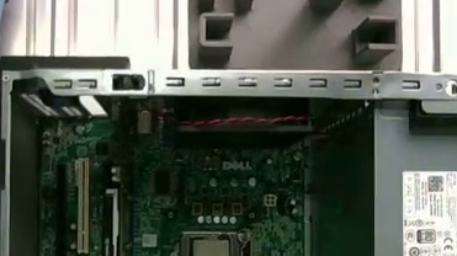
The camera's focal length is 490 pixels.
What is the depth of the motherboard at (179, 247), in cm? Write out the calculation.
Real size ≈ 24.4 cm
Edges: (41, 246), (305, 248)
Size in pixels = √((305 - 41)² + (248 - 246)²) = 264 px
Distance = focal length × real size / size in pixels = 490 × 24.4 / 264 = 45.3 cm
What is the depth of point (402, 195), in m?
0.315
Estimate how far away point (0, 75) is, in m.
0.299
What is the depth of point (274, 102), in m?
0.312
